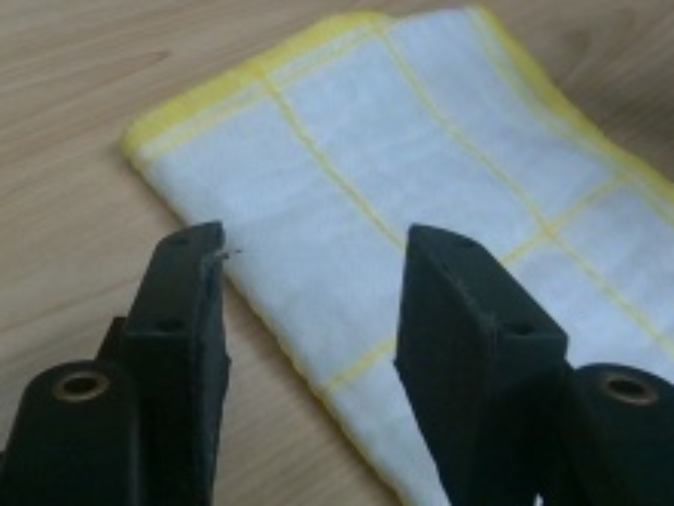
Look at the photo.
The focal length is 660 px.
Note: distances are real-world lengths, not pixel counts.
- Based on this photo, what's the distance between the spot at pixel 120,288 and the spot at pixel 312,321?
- about 4.8 cm
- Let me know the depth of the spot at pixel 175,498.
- about 7.9 cm
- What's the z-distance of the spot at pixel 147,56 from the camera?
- about 20.8 cm
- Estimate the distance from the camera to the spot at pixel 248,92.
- about 18.5 cm
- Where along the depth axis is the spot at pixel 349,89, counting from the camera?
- about 19.9 cm
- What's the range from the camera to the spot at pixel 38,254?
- about 15.7 cm
